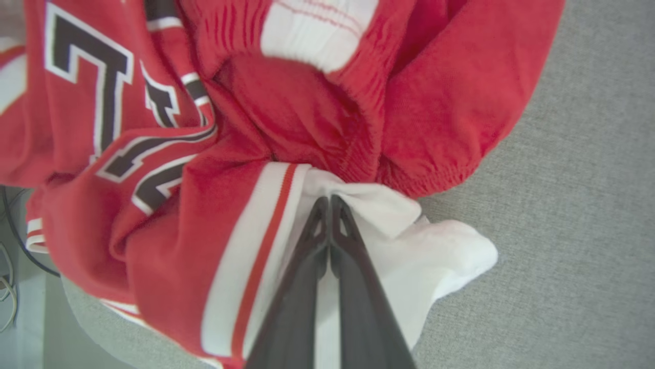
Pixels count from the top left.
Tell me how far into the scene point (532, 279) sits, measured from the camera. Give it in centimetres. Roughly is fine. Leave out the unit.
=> 13
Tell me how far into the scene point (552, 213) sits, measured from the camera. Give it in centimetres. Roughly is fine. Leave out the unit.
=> 12
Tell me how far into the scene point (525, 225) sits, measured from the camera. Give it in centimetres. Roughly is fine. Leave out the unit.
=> 12
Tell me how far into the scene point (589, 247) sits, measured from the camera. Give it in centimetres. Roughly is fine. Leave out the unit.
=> 12
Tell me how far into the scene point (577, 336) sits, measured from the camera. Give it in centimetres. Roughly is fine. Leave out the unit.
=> 13
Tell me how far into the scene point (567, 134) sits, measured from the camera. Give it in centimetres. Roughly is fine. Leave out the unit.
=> 11
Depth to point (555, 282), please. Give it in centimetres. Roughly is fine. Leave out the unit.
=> 13
